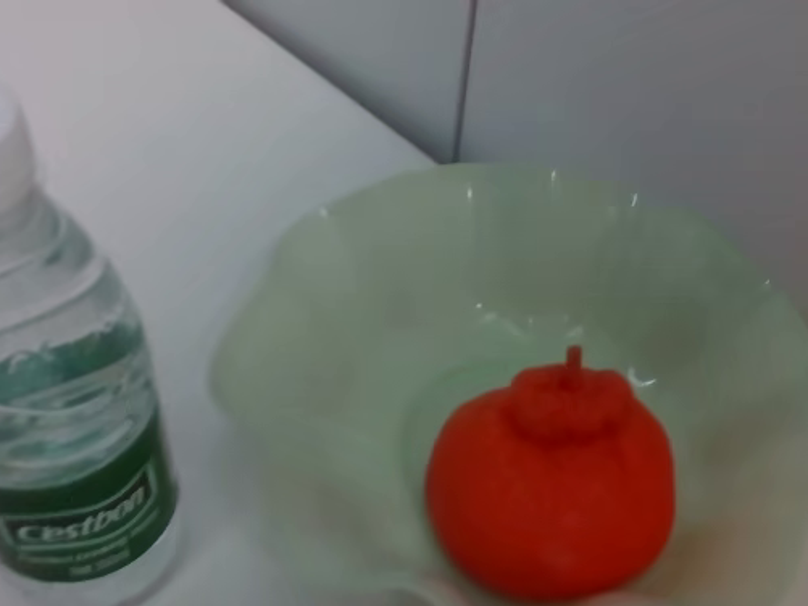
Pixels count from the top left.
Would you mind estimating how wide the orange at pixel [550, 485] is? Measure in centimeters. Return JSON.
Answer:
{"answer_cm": 8.8}
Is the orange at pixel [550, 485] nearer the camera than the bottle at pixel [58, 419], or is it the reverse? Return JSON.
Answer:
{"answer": "bottle"}
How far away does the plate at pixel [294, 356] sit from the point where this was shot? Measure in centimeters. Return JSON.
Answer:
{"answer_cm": 34.9}
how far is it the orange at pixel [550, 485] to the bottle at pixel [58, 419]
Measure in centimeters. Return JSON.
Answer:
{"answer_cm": 14.4}
